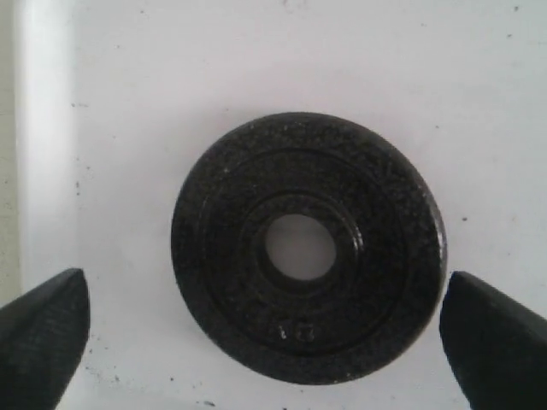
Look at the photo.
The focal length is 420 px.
left or right of the gripper, the white tray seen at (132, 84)?
Answer: left
left or right of the gripper, the round black iron plate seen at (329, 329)?
Answer: right
For the round black iron plate, give the up-or-down offset from the gripper's boresight in the wrist image.
Answer: down 1.9 cm
in gripper frame, up/down to the white tray?
Answer: up 5.2 cm
